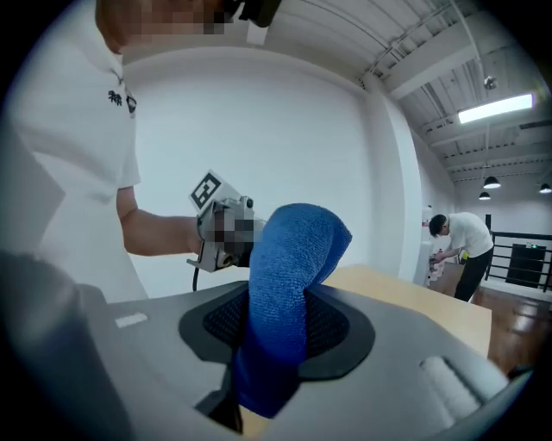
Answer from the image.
**From the cloth near [285, 302], how far is pixel [269, 148], in mm?**
898 millimeters

**How far away does the cloth near [285, 302] sit from the point where this was shot, in mm?**
74 millimeters

**Looking at this photo, what's the depth of pixel [182, 282], in mm?**
657 millimeters

**How far is pixel [395, 220] from me, looking through this camera, in mm?**
950 millimeters

**which one closer to camera, pixel [201, 261] or pixel [269, 148]?**
Pixel [201, 261]

